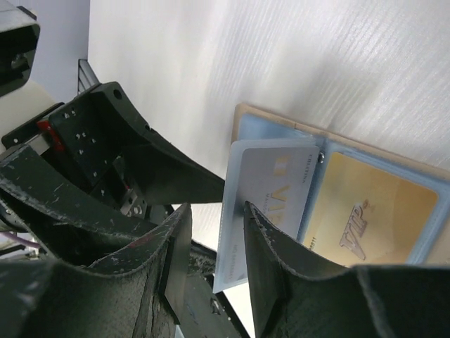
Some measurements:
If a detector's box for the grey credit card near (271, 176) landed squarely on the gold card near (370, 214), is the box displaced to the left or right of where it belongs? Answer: right
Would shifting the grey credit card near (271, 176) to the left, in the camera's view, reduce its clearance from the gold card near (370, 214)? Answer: no
